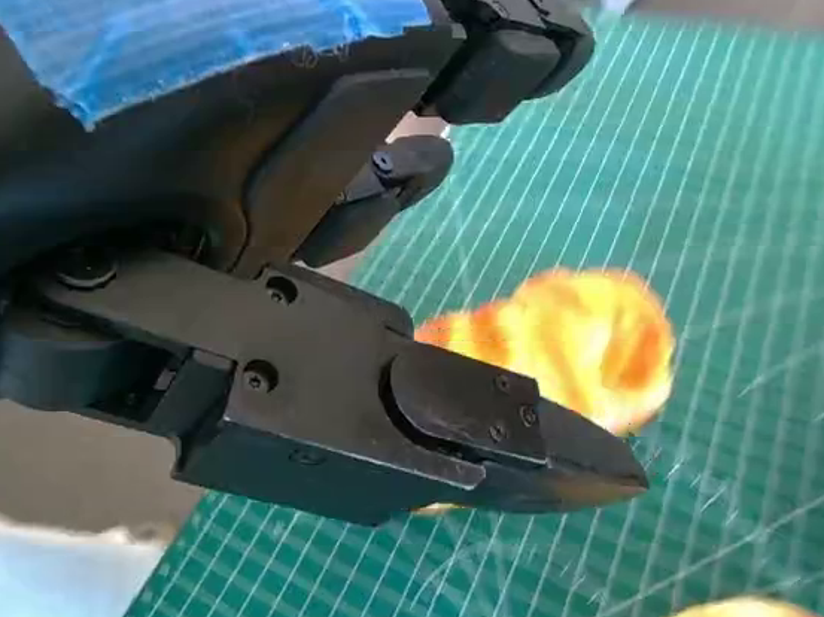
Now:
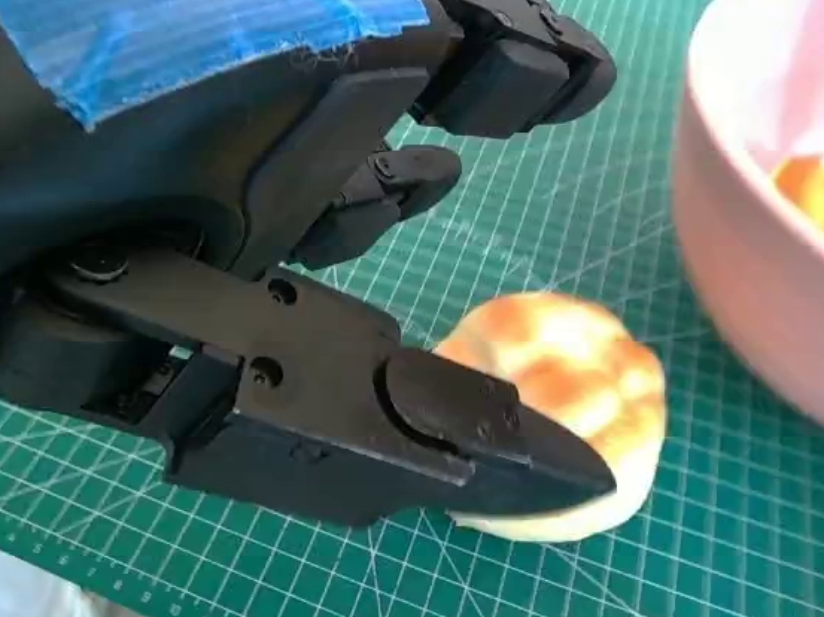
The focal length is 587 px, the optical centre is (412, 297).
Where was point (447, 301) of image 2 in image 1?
[627, 543]
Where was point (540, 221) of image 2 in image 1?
[742, 430]
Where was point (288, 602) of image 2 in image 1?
out of view
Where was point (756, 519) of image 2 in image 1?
out of view
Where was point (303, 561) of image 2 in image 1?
out of view
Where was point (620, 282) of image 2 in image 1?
out of view
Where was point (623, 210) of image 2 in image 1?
out of view
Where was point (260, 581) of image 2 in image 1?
out of view
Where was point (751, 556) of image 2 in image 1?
out of view
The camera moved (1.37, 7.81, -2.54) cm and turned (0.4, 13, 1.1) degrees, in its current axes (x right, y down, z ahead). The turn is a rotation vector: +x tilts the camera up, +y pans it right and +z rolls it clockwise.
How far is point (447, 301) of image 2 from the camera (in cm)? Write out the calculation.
In image 1: (627, 543)
Lens distortion: small
Corrected for the turn = (627, 543) rotated by (-0.4, -13, -1.1) degrees = (490, 532)
Disparity in y = 532 − 301 = 231 px
Pixels from centre = 532 − 297 = 235 px
Depth = (focal length × move down − pixels from centre × move ahead) ÷ disparity = (587 × 7.81 − 235 × (-2.54)) ÷ 231 = (4584.47 − (-596.9)) ÷ 231 = 5181.37 ÷ 231 = 22.4 cm
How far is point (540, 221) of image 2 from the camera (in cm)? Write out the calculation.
In image 1: (742, 430)
Lens distortion: small
Corrected for the turn = (742, 430) rotated by (-0.4, -13, -1.1) degrees = (587, 417)
Disparity in y = 417 − 221 = 196 px
Pixels from centre = 417 − 297 = 120 px
Depth = (focal length × move down − pixels from centre × move ahead) ÷ disparity = (587 × 7.81 − 120 × (-2.54)) ÷ 196 = (4584.47 − (-304.8)) ÷ 196 = 4889.27 ÷ 196 = 24.9 cm
